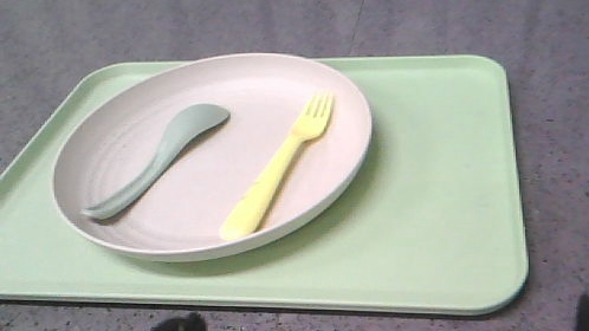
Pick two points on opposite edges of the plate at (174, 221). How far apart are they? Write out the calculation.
Actual span: about 21.5 cm
Opposite edges: (57, 205), (369, 111)
Span in pixels = sqrt((369 - 57)^2 + (205 - 111)^2) = 326 px
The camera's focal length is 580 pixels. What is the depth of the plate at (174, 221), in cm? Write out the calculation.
Distance from the camera = focal length * actual span / span in pixels = 580 * 21.5 / 326 = 38.3 cm
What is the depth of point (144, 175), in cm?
42.3
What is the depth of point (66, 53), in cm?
59.5
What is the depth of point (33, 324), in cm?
34.7
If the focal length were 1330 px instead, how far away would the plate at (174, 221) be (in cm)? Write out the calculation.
Distance from the camera = focal length * actual span / span in pixels = 1330 * 21.5 / 326 = 87.7 cm
